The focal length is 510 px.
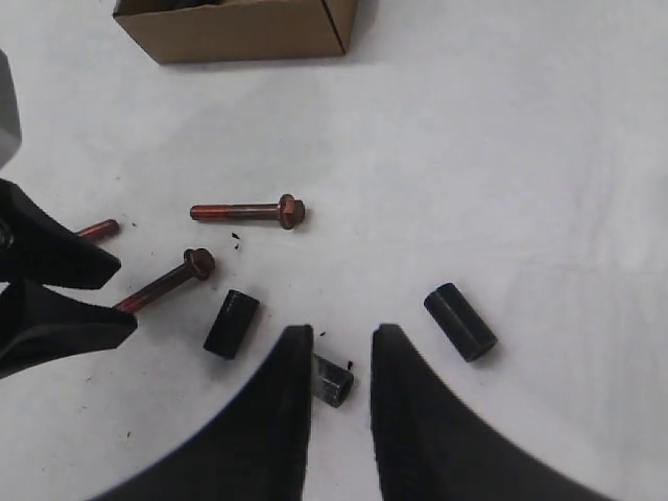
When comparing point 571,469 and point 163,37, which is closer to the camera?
point 571,469

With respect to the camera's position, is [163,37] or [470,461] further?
[163,37]

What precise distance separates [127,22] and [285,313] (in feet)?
0.719

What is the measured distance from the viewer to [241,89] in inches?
13.45

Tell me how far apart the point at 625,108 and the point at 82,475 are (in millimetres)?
340

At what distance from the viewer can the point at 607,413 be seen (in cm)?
21.6

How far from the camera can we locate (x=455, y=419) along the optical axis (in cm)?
7.9

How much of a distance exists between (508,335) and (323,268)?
0.327ft

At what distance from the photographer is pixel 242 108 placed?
1.100ft

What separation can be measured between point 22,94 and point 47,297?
0.266m

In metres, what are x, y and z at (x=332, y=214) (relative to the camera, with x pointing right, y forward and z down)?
(-0.005, 0.288, -0.008)

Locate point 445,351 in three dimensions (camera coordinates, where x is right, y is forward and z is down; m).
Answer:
(0.049, 0.243, 0.058)

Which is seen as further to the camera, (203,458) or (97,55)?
(97,55)

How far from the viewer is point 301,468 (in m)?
0.098

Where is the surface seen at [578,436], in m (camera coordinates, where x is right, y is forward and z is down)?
(0.100, 0.216, 0.087)

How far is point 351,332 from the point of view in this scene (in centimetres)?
25.9

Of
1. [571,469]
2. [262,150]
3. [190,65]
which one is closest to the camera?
[571,469]

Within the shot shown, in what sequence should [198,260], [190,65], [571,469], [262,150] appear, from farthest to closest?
[190,65] > [262,150] > [198,260] > [571,469]

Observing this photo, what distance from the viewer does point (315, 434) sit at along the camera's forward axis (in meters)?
0.246

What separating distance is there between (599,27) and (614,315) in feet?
0.526

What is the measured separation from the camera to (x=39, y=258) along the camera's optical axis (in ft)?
0.810

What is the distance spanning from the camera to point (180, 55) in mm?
359

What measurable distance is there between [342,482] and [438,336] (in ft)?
0.262
